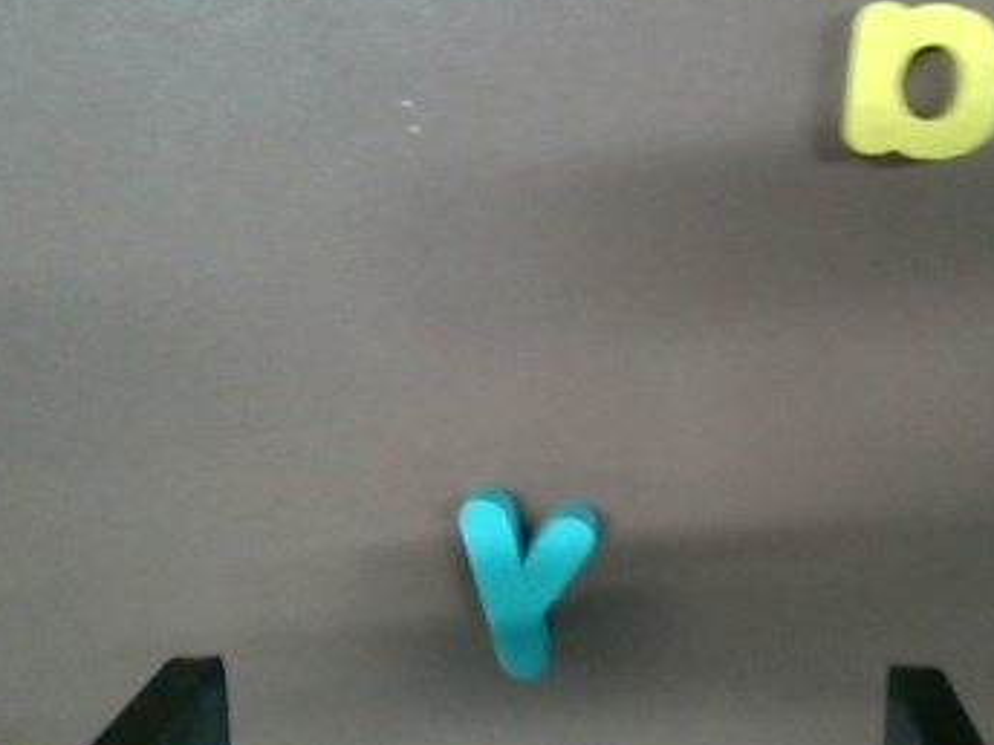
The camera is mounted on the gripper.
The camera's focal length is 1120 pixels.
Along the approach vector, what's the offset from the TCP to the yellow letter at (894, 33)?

0.022m

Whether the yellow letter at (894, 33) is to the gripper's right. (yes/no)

yes

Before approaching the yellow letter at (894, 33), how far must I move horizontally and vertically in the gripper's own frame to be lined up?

0.051m right / 0.097m up

